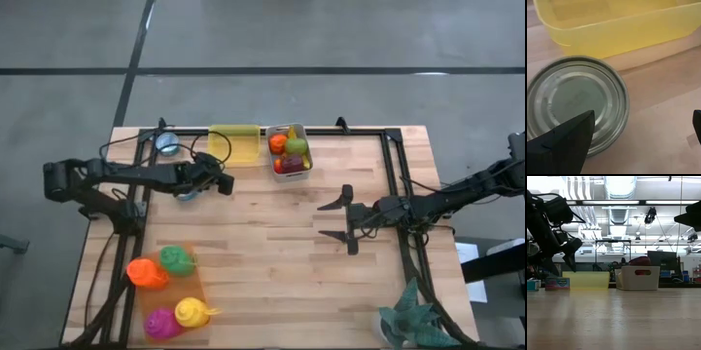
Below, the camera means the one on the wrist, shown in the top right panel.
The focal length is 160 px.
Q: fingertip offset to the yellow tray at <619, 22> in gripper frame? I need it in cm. To get to the yellow tray at <619, 22>: 1.9 cm left, 6.2 cm up and 3.4 cm forward.
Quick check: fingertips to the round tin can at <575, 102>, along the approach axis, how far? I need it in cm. 0.8 cm.
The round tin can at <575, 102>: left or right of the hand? Left, judging by the image.
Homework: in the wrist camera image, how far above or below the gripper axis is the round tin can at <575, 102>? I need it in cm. That's 0.6 cm up, gripper frame.
